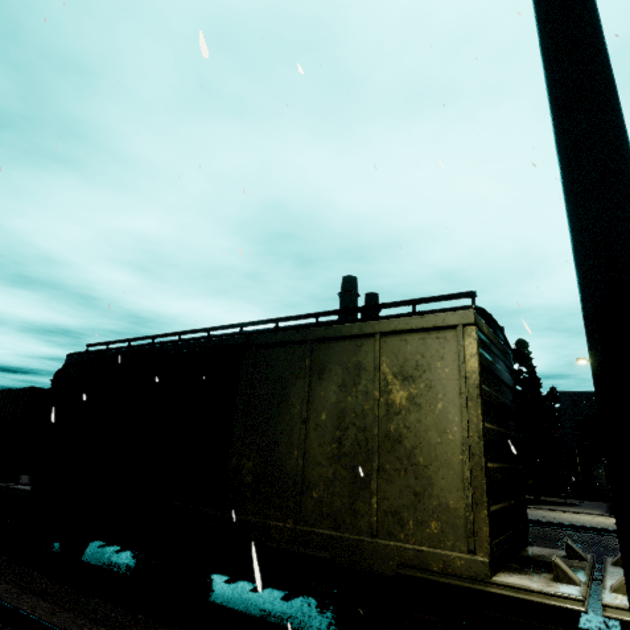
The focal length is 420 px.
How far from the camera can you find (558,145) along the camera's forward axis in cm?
122

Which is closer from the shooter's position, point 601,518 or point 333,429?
point 333,429

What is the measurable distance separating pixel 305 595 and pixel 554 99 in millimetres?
9978

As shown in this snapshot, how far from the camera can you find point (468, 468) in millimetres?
5538

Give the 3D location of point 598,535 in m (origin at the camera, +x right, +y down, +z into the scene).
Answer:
(13.79, 10.71, 20.47)

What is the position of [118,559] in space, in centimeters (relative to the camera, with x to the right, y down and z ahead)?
(-489, 609, 1118)

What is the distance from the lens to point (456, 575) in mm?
5358

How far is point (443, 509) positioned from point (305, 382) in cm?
290

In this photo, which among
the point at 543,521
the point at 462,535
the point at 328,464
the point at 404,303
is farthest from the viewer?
the point at 543,521

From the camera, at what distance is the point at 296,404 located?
741 cm

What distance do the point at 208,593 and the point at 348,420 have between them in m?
5.21

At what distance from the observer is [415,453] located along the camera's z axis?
237 inches

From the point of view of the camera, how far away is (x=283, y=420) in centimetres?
748

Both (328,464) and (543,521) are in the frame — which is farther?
(543,521)

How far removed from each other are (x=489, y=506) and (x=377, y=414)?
1897 mm

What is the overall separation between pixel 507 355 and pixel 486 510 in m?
3.48

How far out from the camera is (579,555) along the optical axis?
21.0 ft

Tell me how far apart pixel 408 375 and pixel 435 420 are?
2.48ft

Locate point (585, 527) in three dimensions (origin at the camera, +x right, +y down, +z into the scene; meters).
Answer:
(13.67, 10.73, 21.29)

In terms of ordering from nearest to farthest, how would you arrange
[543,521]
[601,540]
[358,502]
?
[358,502], [601,540], [543,521]

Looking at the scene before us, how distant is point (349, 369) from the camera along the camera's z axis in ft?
23.1

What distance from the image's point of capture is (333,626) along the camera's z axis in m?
7.54

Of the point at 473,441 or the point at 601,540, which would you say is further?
the point at 601,540
